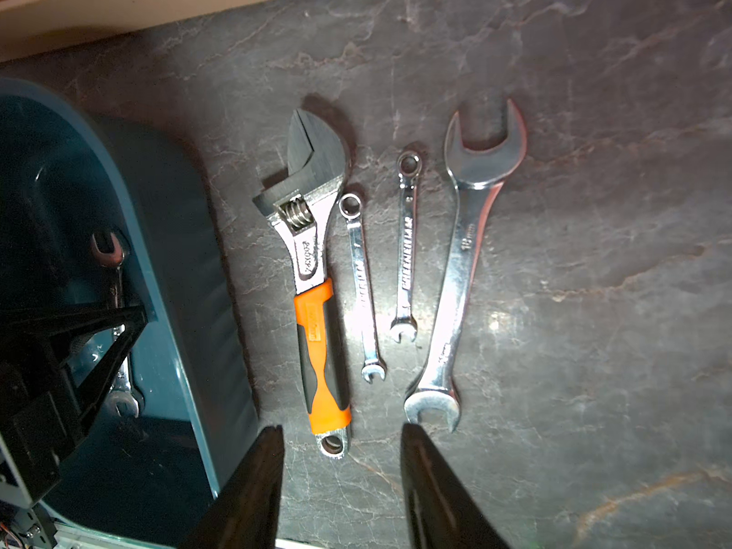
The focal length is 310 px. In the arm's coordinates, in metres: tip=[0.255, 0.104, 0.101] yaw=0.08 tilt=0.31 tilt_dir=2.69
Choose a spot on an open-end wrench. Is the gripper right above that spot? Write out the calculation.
Open-end wrench: pixel (408, 161)
Going straight down, the gripper lands at: (382, 312)
Gap right in the picture ≈ 0.009 m
Gap up in the picture ≈ 0.079 m
Picture right, in the arm's axes = (cos(yaw), sin(yaw)) = (cos(0.08), sin(0.08)) = (0.997, 0.080)
Picture up, in the arm's axes = (-sin(yaw), cos(yaw)) = (-0.080, 0.997)
Move = gap right * picture right + gap up * picture up = 0.009 * (0.997, 0.080) + 0.079 * (-0.080, 0.997) = (0.003, 0.079) m
New position = tip + move = (0.255, 0.104) + (0.003, 0.079) = (0.258, 0.183) m
Distance to move = sqrt(0.003^2 + 0.079^2) = 0.079 m
Lined up (within 0.02 m)? 0.079 >= 0.02, so no
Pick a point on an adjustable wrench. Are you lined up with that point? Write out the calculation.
Adjustable wrench: pixel (295, 204)
Going straight down, the gripper lands at: (382, 312)
Gap right in the picture ≈ -0.048 m
Gap up in the picture ≈ 0.058 m
Picture right, in the arm's axes = (cos(yaw), sin(yaw)) = (cos(0.08), sin(0.08)) = (0.997, 0.080)
Picture up, in the arm's axes = (-sin(yaw), cos(yaw)) = (-0.080, 0.997)
Move = gap right * picture right + gap up * picture up = -0.048 * (0.997, 0.080) + 0.058 * (-0.080, 0.997) = (-0.052, 0.054) m
New position = tip + move = (0.255, 0.104) + (-0.052, 0.054) = (0.203, 0.158) m
Distance to move = sqrt((-0.052)^2 + 0.054^2) = 0.075 m
Lined up (within 0.02 m)? 0.075 >= 0.02, so no
